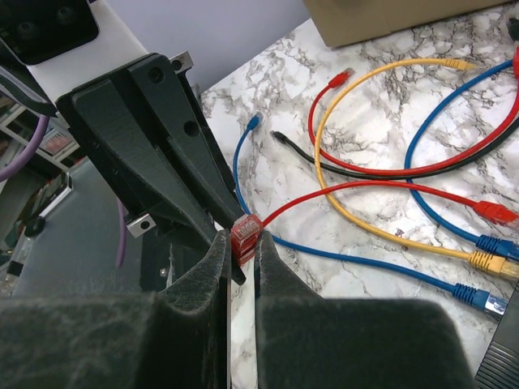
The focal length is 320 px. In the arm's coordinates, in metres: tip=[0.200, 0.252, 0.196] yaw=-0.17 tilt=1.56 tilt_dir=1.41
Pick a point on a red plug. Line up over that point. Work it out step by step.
Red plug: pixel (246, 231)
Going straight down, the gripper lands at: (362, 337)
Error right in the image ≈ 0.008 m (as if seen from straight overhead; perspective puts the point's pixel left of the landing spot)
Error up in the image ≈ -0.007 m (as if seen from straight overhead; perspective puts the point's pixel above the landing spot)
Image right, in the arm's axes = (cos(yaw), sin(yaw)) = (cos(-0.17), sin(-0.17)) = (0.986, -0.169)
Image up, in the arm's axes = (-sin(yaw), cos(yaw)) = (0.169, 0.986)
Move = error right × image right + error up × image up = 0.008 × (0.986, -0.169) + (-0.007) × (0.169, 0.986) = (0.007, -0.008) m
New position = tip + move = (0.200, 0.252) + (0.007, -0.008) = (0.207, 0.244) m
Distance to move = √(0.007² + (-0.008)²) = 0.011 m
Already lined up (within 0.02 m)? 0.011 < 0.02, so yes
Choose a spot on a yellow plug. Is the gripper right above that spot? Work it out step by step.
Yellow plug: pixel (495, 265)
Going straight down, the gripper lands at: (362, 337)
Error right in the image ≈ 0.114 m
Error up in the image ≈ 0.030 m
Image right, in the arm's axes = (cos(yaw), sin(yaw)) = (cos(-0.17), sin(-0.17)) = (0.986, -0.169)
Image up, in the arm's axes = (-sin(yaw), cos(yaw)) = (0.169, 0.986)
Move = error right × image right + error up × image up = 0.114 × (0.986, -0.169) + 0.030 × (0.169, 0.986) = (0.117, 0.010) m
New position = tip + move = (0.200, 0.252) + (0.117, 0.010) = (0.317, 0.262) m
Distance to move = √(0.117² + 0.010²) = 0.117 m
Lined up (within 0.02 m)? 0.117 ≥ 0.02, so no
